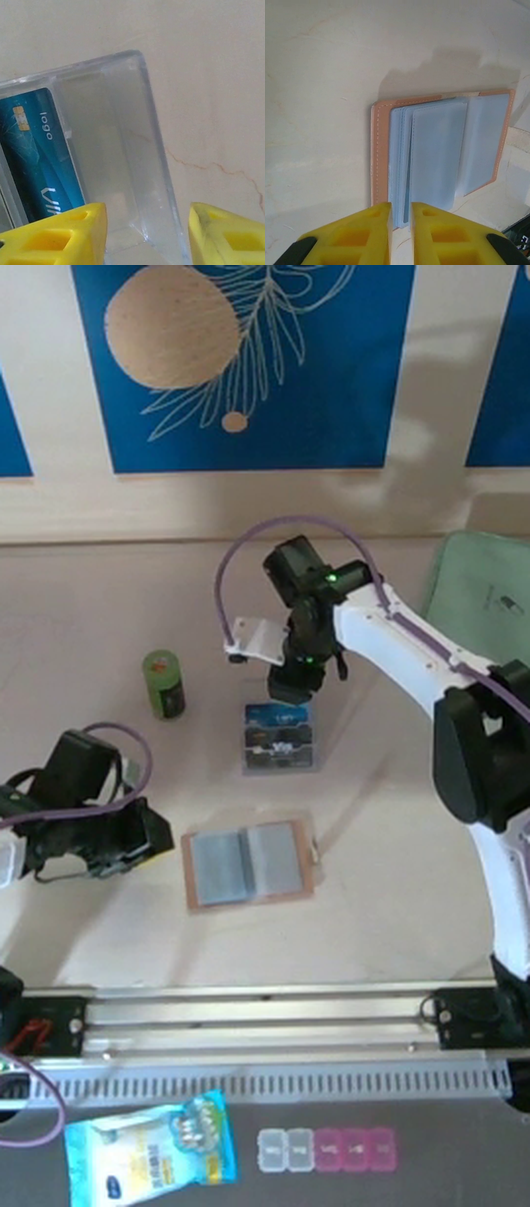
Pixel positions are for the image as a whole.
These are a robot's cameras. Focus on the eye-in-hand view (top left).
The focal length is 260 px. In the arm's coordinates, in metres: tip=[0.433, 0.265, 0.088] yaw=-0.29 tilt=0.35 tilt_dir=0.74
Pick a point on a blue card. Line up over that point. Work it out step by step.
Blue card: pixel (35, 156)
Going straight down, the gripper lands at: (128, 158)
Gap right in the image: about -0.045 m
Gap up in the image: about 0.016 m
Image right, in the arm's axes = (cos(yaw), sin(yaw)) = (cos(-0.29), sin(-0.29)) = (0.958, -0.286)
Image up, in the arm's axes = (-sin(yaw), cos(yaw)) = (0.286, 0.958)
Move = gap right * image right + gap up * image up = -0.045 * (0.958, -0.286) + 0.016 * (0.286, 0.958) = (-0.039, 0.028) m
New position = tip + move = (0.433, 0.265) + (-0.039, 0.028) = (0.394, 0.293) m
Distance to move = sqrt((-0.039)^2 + 0.028^2) = 0.048 m
Lined up before moving (within 0.02 m)? 0.048 >= 0.02, so no
